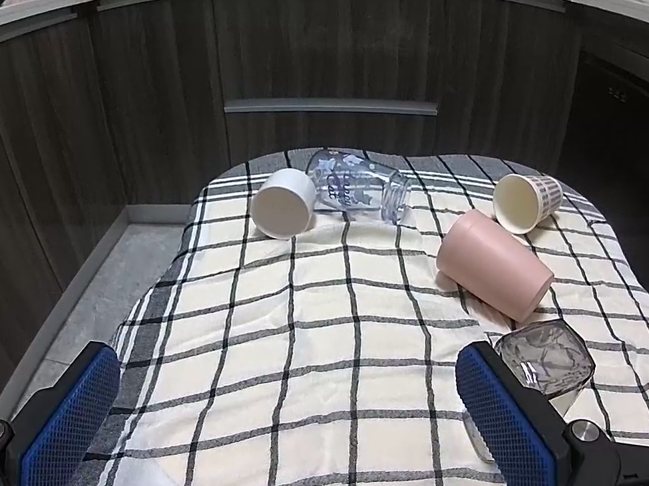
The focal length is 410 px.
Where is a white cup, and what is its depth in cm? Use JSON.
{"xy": [283, 205], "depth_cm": 44.9}
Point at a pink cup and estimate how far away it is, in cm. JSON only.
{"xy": [478, 253], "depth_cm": 35.1}
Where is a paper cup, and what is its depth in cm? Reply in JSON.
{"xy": [523, 199], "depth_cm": 44.1}
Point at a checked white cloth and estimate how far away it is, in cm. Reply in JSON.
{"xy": [283, 451], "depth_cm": 25.9}
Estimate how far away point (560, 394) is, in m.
0.18
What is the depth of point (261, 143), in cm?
115.7
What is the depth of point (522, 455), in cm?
6.6
